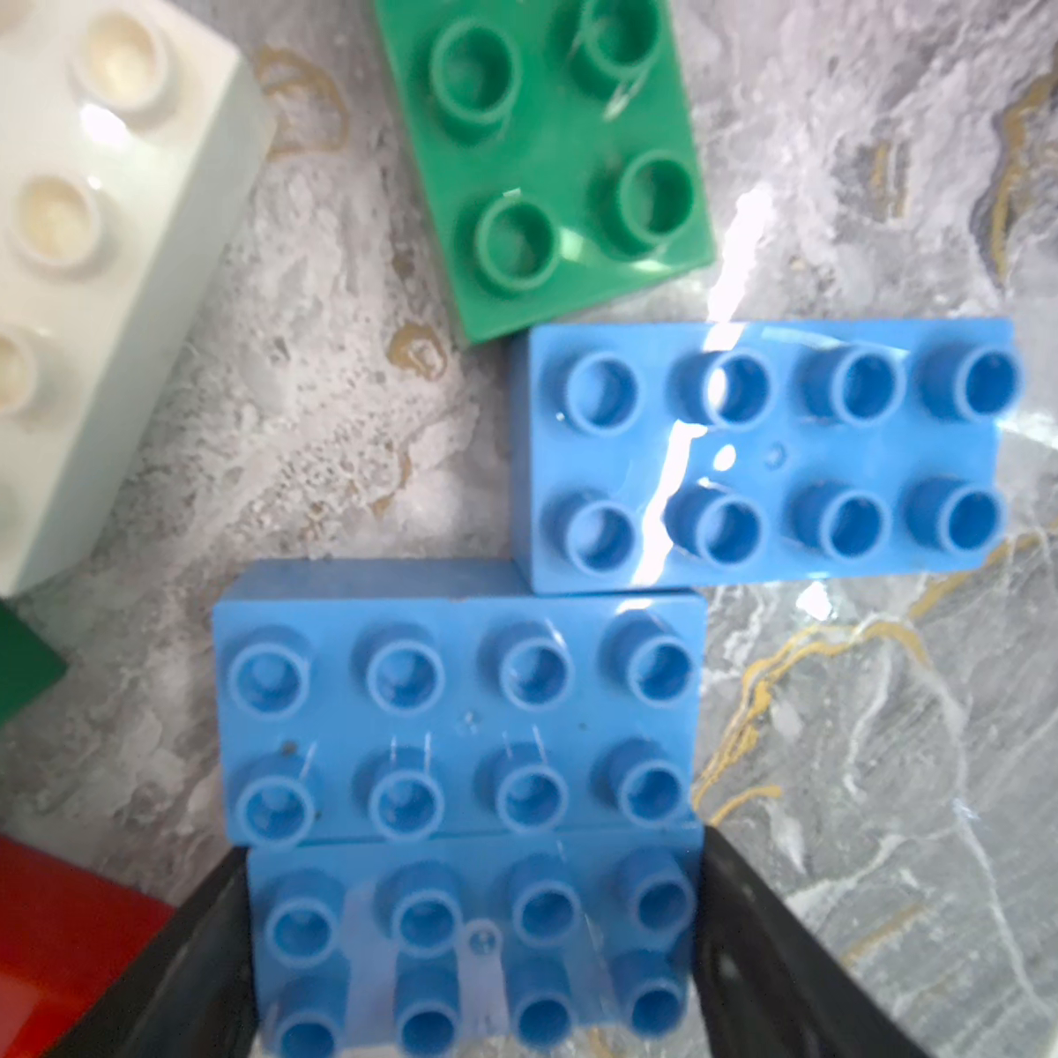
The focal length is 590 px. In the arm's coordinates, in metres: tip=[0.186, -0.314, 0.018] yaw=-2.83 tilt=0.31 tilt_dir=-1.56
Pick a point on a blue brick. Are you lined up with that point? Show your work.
Blue brick: pixel (476, 945)
Going straight down, the gripper lands at: (482, 855)
Error right in the picture ≈ -0.002 m
Error up in the picture ≈ -0.003 m
Picture right, in the arm's axes = (cos(yaw), sin(yaw)) = (cos(-2.83), sin(-2.83)) = (-0.952, -0.307)
Picture up, in the arm's axes = (-sin(yaw), cos(yaw)) = (0.307, -0.952)
Move = error right · picture right + error up · picture up = -0.002 · (-0.952, -0.307) + (-0.003) · (0.307, -0.952) = (0.001, 0.003) m
Goal = tip + move = (0.186, -0.314) + (0.001, 0.003) = (0.187, -0.311) m
Distance to move = √(0.001² + 0.003²) = 0.003 m
Lined up (within 0.02 m)? 0.003 < 0.02, so yes
